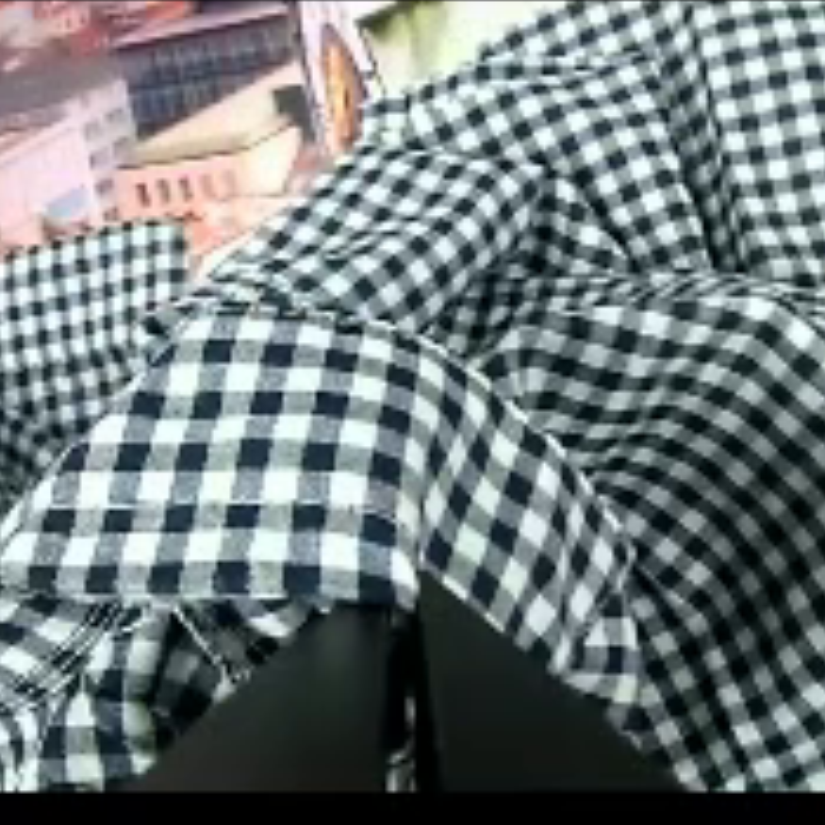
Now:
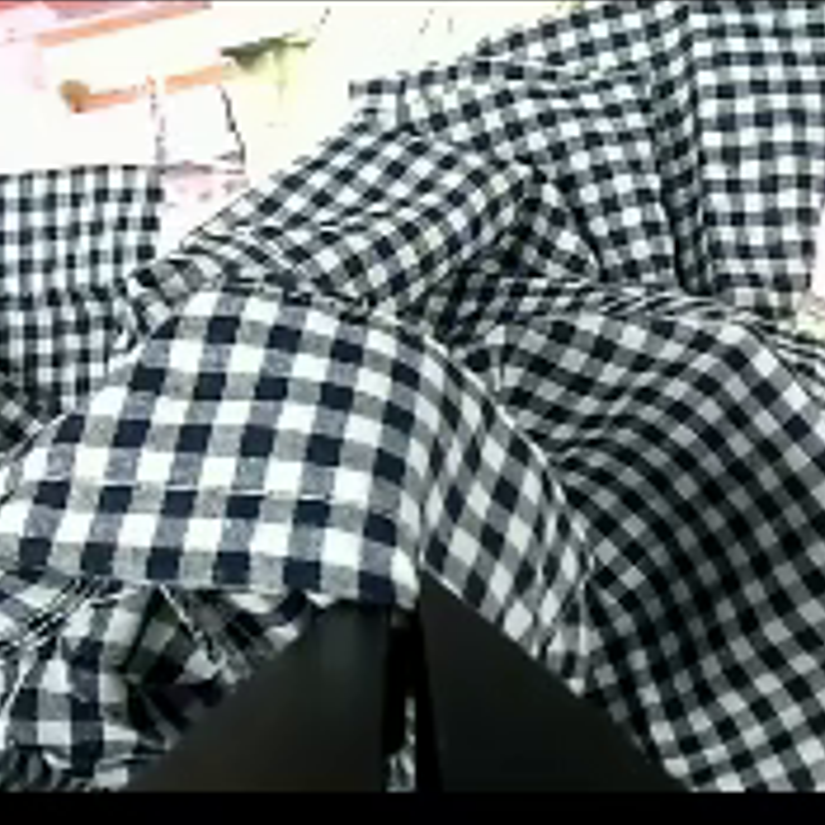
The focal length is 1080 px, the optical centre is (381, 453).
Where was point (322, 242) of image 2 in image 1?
[330, 269]
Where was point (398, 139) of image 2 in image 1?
[403, 156]
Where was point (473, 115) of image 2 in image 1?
[478, 121]
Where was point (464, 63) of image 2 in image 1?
[464, 70]
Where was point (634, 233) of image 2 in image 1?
[658, 218]
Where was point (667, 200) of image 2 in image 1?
[689, 180]
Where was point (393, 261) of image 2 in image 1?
[405, 278]
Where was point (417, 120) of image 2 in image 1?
[422, 134]
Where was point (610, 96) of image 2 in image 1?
[615, 81]
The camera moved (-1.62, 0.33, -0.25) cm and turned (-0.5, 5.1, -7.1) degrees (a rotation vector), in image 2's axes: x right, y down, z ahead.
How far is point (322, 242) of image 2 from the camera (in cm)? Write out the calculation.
Match in image 1: (330, 269)
Lens distortion: small
With the camera's turn undone = (330, 269) rotated by (0.5, -5.1, 7.1) degrees = (257, 247)
Shift in x = 257 - 322 = -65 px
Pixels from centre = 257 - 381 = -124 px
Depth = (focal length * move right - pixels from centre * move ahead) / shift = (1080 * (-1.62) - (-124) * (-0.25)) / (-65) = (-1749.6 - 31) / (-65) = -1780.6 / (-65) = 27.4 cm
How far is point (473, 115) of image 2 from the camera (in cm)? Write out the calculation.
Match in image 1: (478, 121)
Lens distortion: small
With the camera's turn undone = (478, 121) rotated by (0.5, -5.1, 7.1) degrees = (423, 121)
Shift in x = 423 - 473 = -50 px
Pixels from centre = 423 - 381 = 42 px
Depth = (focal length * move right - pixels from centre * move ahead) / shift = (1080 * (-1.62) - 42 * (-0.25)) / (-50) = (-1749.6 - (-10.5)) / (-50) = -1739.1 / (-50) = 34.8 cm
